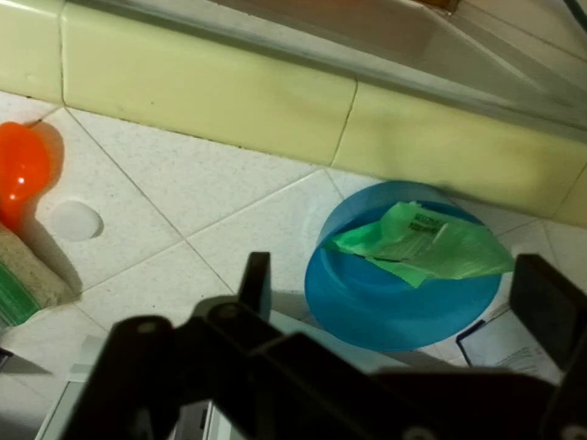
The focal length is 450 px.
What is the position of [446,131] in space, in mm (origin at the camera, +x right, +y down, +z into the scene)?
(90, -53, 263)

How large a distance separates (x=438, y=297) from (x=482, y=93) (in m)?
0.141

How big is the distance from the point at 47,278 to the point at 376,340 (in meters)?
0.228

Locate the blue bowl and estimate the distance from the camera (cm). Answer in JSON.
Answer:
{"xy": [397, 317], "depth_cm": 32.2}

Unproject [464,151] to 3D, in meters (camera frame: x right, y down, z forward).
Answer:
(0.104, -0.041, 0.270)

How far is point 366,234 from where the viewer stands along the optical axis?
25.7 centimetres

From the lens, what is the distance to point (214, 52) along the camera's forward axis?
9.36 inches

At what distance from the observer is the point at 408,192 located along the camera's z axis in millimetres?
257

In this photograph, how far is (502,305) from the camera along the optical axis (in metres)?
0.344

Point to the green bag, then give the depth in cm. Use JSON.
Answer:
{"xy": [431, 245], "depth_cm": 24.4}

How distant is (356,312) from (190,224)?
133mm

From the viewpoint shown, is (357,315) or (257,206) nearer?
(257,206)

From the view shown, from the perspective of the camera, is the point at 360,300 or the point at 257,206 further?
the point at 360,300

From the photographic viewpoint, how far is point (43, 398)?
40.6 centimetres

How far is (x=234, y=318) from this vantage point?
0.371ft

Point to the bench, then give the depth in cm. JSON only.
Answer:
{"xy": [205, 165], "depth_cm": 27.8}

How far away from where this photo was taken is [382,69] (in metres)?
0.273

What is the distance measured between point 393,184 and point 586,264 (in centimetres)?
17.0

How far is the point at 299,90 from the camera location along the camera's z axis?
24.8 centimetres

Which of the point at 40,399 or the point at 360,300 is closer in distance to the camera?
the point at 360,300
